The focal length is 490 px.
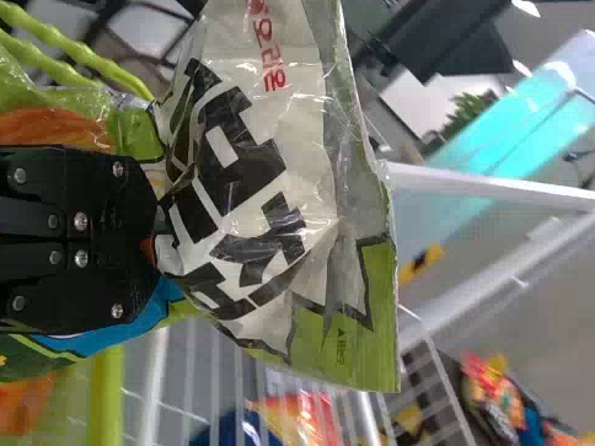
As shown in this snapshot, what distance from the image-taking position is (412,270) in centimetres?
210.9

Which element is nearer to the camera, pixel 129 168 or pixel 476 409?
pixel 129 168

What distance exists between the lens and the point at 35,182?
0.400ft

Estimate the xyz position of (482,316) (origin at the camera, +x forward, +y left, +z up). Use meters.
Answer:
(1.641, -0.644, -0.327)

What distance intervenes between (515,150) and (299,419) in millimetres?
1716

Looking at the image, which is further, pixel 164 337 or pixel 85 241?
pixel 164 337

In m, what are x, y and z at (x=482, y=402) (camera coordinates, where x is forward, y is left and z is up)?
(1.148, -0.454, -0.442)

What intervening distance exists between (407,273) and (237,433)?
177.7 centimetres

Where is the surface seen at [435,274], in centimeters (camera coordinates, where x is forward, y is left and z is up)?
(198.0, -57.5, -21.5)

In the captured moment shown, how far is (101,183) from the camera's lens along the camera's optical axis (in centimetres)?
14.7

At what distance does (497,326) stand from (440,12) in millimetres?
1109

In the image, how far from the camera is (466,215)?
2.001 metres

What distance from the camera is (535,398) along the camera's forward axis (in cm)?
141.9

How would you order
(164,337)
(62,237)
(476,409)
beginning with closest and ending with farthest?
1. (62,237)
2. (164,337)
3. (476,409)

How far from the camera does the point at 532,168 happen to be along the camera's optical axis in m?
1.794

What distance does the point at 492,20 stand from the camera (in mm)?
1657

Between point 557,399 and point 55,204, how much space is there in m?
1.865

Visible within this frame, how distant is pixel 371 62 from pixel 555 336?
118.9 centimetres

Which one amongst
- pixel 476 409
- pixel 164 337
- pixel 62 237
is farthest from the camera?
pixel 476 409

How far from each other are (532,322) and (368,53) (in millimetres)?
1118

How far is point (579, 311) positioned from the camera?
4.763 feet

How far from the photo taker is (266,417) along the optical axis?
437mm
